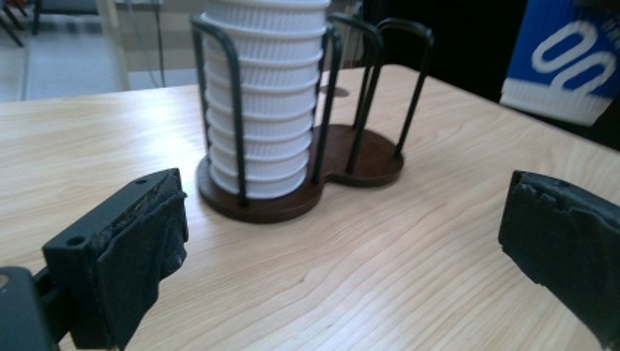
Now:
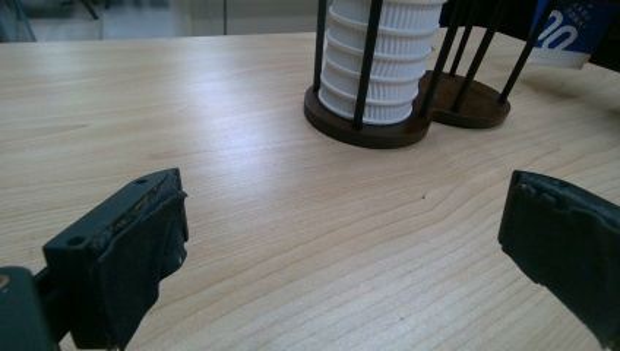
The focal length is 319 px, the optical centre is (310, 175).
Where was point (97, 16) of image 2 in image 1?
[22, 44]
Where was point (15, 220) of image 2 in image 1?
out of view
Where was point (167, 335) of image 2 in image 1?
out of view
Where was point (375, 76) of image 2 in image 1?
[253, 157]
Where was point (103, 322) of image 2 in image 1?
on the gripper
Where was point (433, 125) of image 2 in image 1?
[328, 187]
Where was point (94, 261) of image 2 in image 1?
on the gripper
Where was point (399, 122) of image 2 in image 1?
[290, 192]
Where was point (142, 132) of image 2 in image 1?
out of view
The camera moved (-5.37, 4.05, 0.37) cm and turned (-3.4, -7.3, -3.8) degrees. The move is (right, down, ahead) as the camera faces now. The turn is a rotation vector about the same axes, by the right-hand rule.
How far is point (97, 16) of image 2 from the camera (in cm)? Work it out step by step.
Match in image 1: (22, 44)
Lens distortion: small
With the camera's turn undone = (22, 44) rotated by (3.4, 7.3, 3.8) degrees = (91, 19)
Shift in x = 91 - 97 = -6 px, too small to triangulate
Depth ≈ 259.1 cm
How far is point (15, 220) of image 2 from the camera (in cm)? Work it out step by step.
Match in image 1: out of view, so can't triangulate
Depth ≈ 15.3 cm
